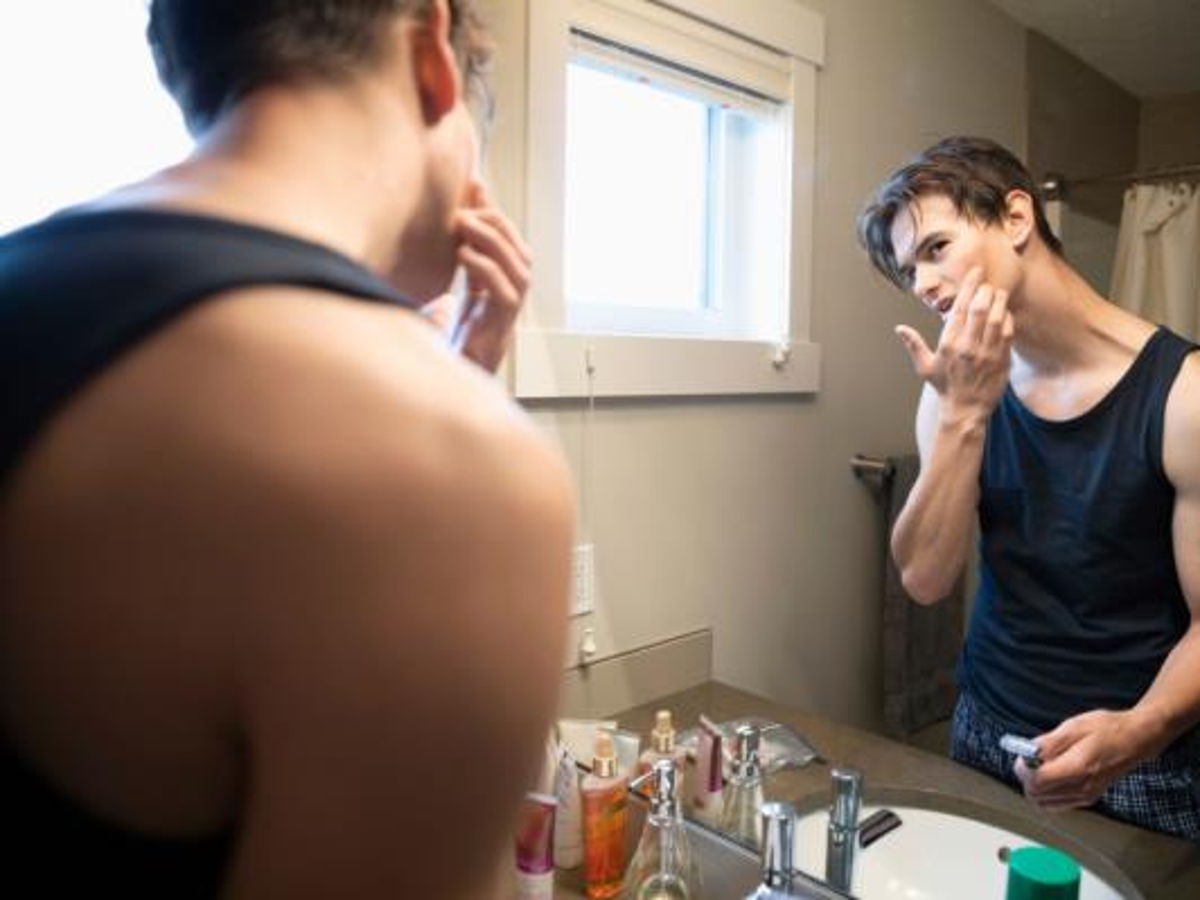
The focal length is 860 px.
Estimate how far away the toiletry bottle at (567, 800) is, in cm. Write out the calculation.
Endpoints: (567, 749), (568, 869)
True size ~ 12.4 cm
Size in the image = sqrt((568 - 567)**2 + (869 - 749)**2) = 120 px
Depth = focal length * true size / size in the image = 860 * 12.4 / 120 = 88.9 cm
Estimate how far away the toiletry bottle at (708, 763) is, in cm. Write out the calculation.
Endpoints: (708, 717), (706, 824)
True size ~ 11.8 cm
Size in the image = sqrt((708 - 706)**2 + (824 - 717)**2) = 107 px
Depth = focal length * true size / size in the image = 860 * 11.8 / 107 = 94.8 cm
